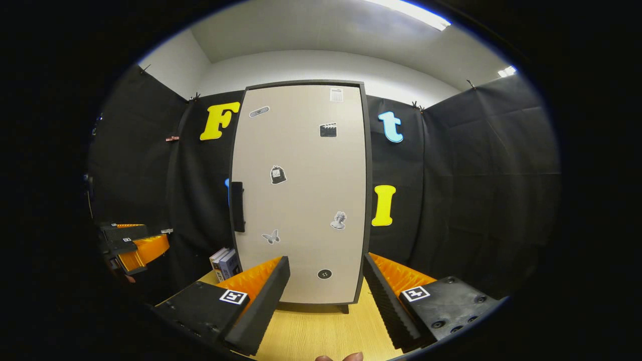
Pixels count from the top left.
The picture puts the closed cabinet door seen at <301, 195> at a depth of 38.8cm.
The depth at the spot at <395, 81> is 113.2cm.
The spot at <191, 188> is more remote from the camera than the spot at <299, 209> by 31.0cm.
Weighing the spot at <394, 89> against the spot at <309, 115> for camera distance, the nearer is the spot at <309, 115>.
